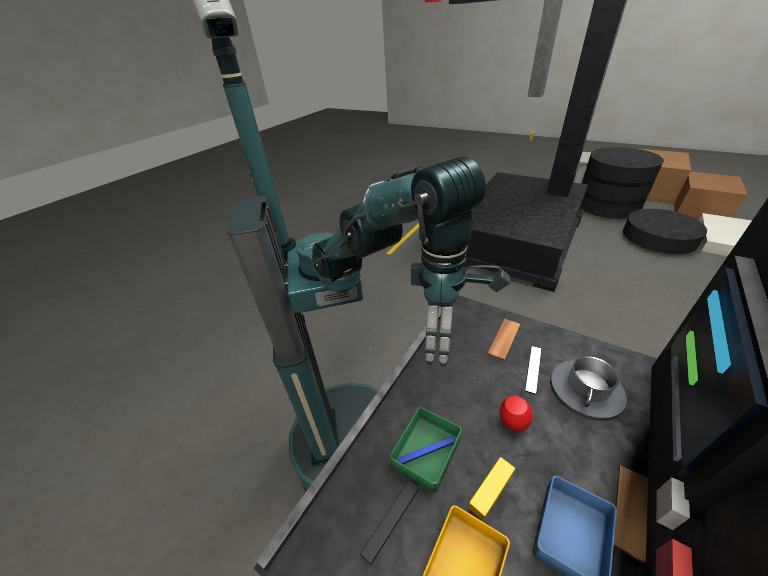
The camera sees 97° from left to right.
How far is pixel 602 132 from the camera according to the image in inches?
201.42

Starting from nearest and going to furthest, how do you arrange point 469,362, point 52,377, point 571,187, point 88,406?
point 469,362, point 88,406, point 52,377, point 571,187

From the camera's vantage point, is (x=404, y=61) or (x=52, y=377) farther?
(x=404, y=61)

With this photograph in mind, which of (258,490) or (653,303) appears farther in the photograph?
(653,303)

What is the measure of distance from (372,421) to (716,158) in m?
5.949

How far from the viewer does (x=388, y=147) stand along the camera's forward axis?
222.20 inches

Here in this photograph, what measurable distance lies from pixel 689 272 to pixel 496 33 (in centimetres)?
455.1

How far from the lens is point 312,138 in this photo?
6.388 metres

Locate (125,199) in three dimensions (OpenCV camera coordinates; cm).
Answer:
(-352.4, -120.6, 459.5)

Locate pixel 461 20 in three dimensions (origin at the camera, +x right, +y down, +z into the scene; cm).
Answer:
(121.2, -418.2, 526.9)

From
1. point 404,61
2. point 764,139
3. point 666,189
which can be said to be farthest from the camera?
point 404,61

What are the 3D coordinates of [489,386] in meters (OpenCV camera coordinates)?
(0.279, 0.260, 0.891)

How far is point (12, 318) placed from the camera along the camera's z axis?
2740 millimetres

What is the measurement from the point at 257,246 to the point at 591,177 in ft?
11.788

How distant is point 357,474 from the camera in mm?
740

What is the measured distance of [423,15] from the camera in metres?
5.505

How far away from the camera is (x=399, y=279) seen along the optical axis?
2.809 m

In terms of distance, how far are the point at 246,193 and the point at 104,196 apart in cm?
211.2

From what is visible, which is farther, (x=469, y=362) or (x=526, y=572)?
(x=469, y=362)

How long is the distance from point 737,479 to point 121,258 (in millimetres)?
4290

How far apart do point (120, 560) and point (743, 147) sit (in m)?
7.195

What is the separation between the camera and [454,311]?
112.1 cm

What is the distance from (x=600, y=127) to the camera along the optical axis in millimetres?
5095
